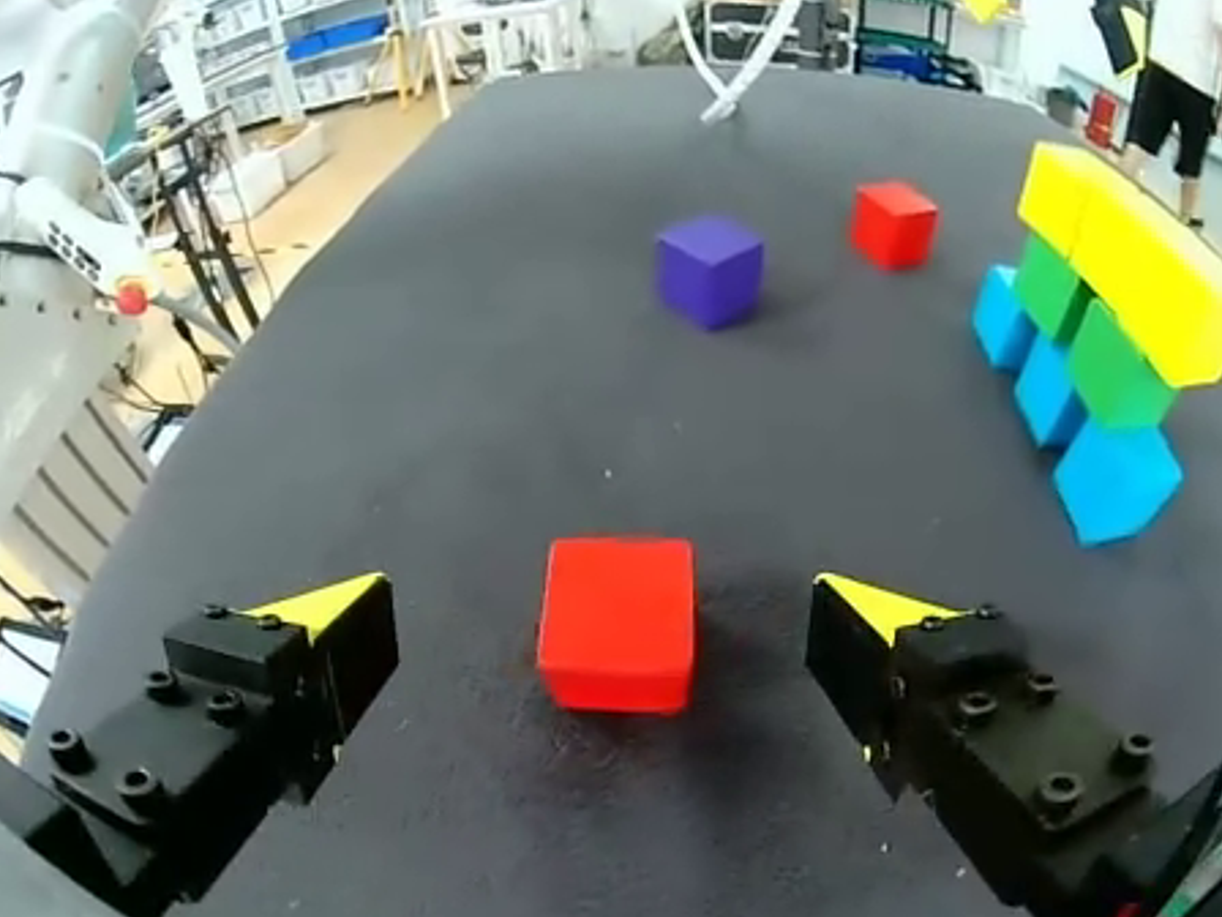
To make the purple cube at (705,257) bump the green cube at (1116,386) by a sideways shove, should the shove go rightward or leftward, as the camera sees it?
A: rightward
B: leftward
A

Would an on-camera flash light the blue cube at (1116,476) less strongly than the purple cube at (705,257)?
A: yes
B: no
B

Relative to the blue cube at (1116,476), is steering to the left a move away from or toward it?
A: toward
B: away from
B

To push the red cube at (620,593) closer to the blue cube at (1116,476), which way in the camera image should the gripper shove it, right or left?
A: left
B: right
B

